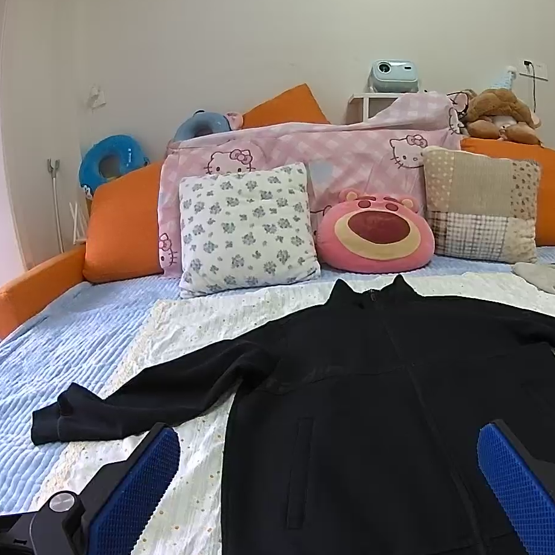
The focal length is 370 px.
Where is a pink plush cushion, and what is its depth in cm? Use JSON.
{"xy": [367, 233], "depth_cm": 103.7}
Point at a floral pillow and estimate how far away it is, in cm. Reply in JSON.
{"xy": [246, 225], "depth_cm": 101.0}
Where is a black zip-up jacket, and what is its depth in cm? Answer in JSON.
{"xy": [359, 511], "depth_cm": 34.4}
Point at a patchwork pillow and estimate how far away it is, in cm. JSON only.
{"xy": [480, 200], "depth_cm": 105.5}
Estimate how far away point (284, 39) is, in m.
1.228
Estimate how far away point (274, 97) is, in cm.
132.9
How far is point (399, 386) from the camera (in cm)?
51.6
